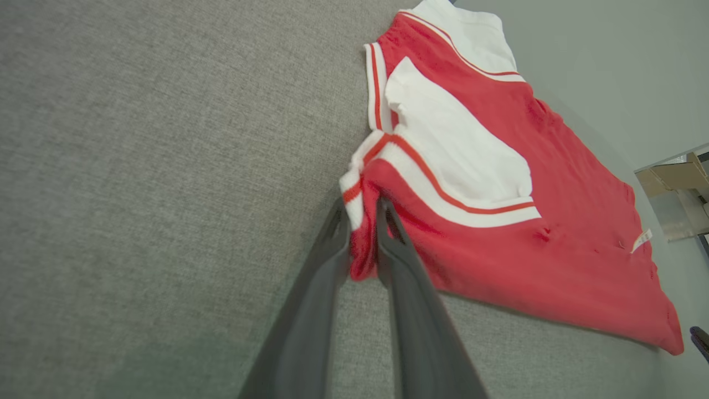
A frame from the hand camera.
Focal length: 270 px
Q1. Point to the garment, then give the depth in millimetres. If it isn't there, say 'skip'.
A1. <498, 233>, 179 mm

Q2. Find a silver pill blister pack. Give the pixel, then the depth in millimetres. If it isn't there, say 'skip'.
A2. skip

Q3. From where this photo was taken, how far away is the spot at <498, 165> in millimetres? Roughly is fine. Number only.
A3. 203

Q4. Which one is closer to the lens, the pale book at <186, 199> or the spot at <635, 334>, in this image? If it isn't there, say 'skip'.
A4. skip

